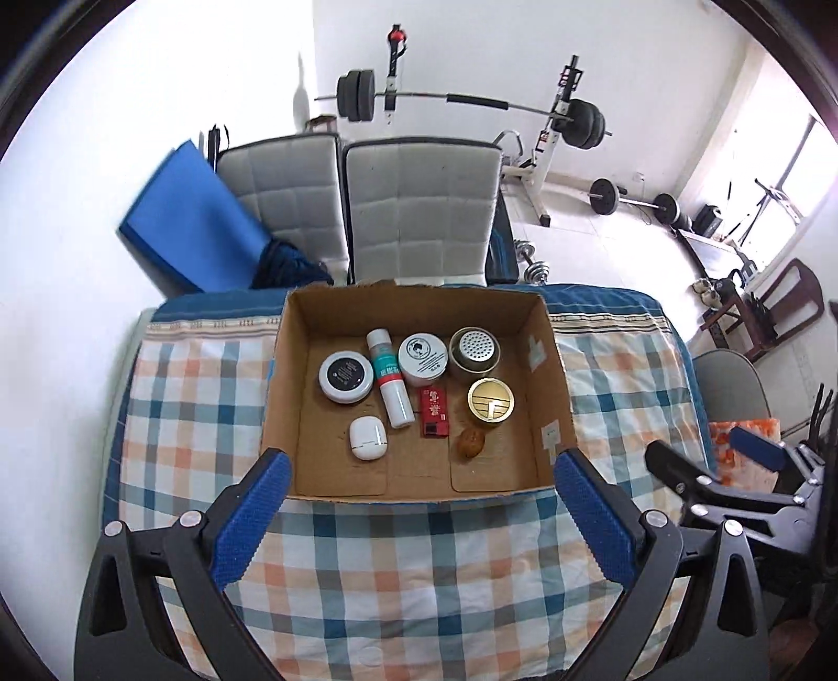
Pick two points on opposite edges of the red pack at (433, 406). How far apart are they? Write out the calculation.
Physical size: about 7.1 cm
Endpoints: (431, 385), (436, 436)
Apparent size = sqrt((436 - 431)^2 + (436 - 385)^2) = 51 px
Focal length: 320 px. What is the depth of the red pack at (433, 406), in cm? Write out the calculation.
Depth = focal length * physical size / apparent size = 320 * 7.1 / 51 = 44.5 cm
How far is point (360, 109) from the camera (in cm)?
125.2
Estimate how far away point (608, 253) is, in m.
1.75
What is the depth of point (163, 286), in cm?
58.7
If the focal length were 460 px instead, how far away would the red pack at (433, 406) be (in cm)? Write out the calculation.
Depth = focal length * physical size / apparent size = 460 * 7.1 / 51 = 64.0 cm
